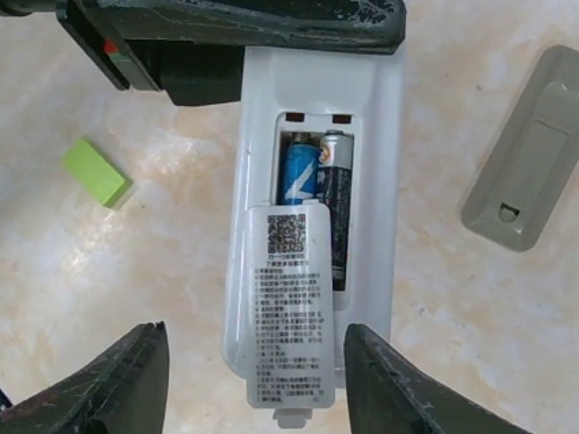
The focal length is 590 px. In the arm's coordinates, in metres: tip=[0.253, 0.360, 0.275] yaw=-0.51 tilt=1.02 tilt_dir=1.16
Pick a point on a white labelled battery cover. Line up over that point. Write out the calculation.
White labelled battery cover: pixel (289, 343)
Where the gripper would land: (260, 334)
Gap right in the image ≈ 0.008 m
Gap up in the image ≈ -0.002 m
Image right, in the arm's axes = (cos(yaw), sin(yaw)) = (cos(-0.51), sin(-0.51)) = (0.873, -0.488)
Image up, in the arm's axes = (-sin(yaw), cos(yaw)) = (0.488, 0.873)
Move = gap right × image right + gap up × image up = 0.008 × (0.873, -0.488) + (-0.002) × (0.488, 0.873) = (0.006, -0.006) m
Goal = tip + move = (0.253, 0.360) + (0.006, -0.006) = (0.259, 0.354) m
Length of the move = √(0.006² + (-0.006)²) = 0.008 m
Lined up to begin with (within 0.02 m)? 0.008 < 0.02, so yes
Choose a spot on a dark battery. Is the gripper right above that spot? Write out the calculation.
Dark battery: pixel (337, 146)
Where the gripper would land: (260, 334)
Gap right in the image ≈ 0.022 m
Gap up in the image ≈ 0.053 m
Image right, in the arm's axes = (cos(yaw), sin(yaw)) = (cos(-0.51), sin(-0.51)) = (0.873, -0.488)
Image up, in the arm's axes = (-sin(yaw), cos(yaw)) = (0.488, 0.873)
Move = gap right × image right + gap up × image up = 0.022 × (0.873, -0.488) + 0.053 × (0.488, 0.873) = (0.045, 0.036) m
Goal = tip + move = (0.253, 0.360) + (0.045, 0.036) = (0.298, 0.396) m
Length of the move = √(0.045² + 0.036²) = 0.058 m
Lined up (within 0.02 m)? 0.058 ≥ 0.02, so no
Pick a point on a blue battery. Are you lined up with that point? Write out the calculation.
Blue battery: pixel (301, 166)
Where the gripper would land: (260, 334)
Gap right in the image ≈ 0.011 m
Gap up in the image ≈ 0.048 m
Image right, in the arm's axes = (cos(yaw), sin(yaw)) = (cos(-0.51), sin(-0.51)) = (0.873, -0.488)
Image up, in the arm's axes = (-sin(yaw), cos(yaw)) = (0.488, 0.873)
Move = gap right × image right + gap up × image up = 0.011 × (0.873, -0.488) + 0.048 × (0.488, 0.873) = (0.033, 0.037) m
Goal = tip + move = (0.253, 0.360) + (0.033, 0.037) = (0.286, 0.397) m
Length of the move = √(0.033² + 0.037²) = 0.050 m
Lined up (within 0.02 m)? 0.050 ≥ 0.02, so no
